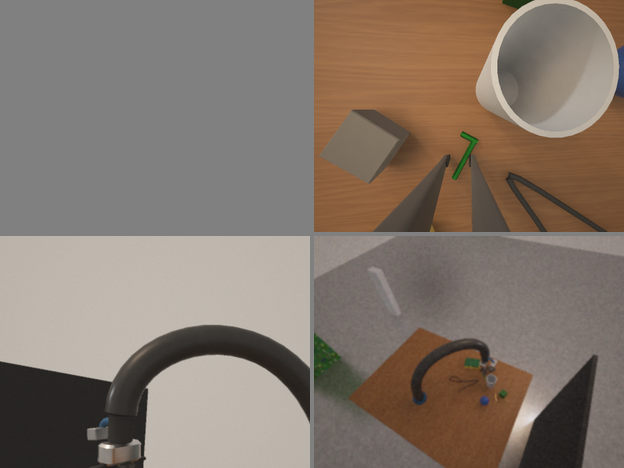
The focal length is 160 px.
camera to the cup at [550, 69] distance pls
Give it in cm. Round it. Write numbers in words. twelve centimetres
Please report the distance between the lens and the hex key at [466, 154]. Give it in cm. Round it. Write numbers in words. sixteen centimetres
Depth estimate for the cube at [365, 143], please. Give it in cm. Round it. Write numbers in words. twelve centimetres
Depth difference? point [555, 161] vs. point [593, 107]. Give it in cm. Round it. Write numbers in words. ten centimetres
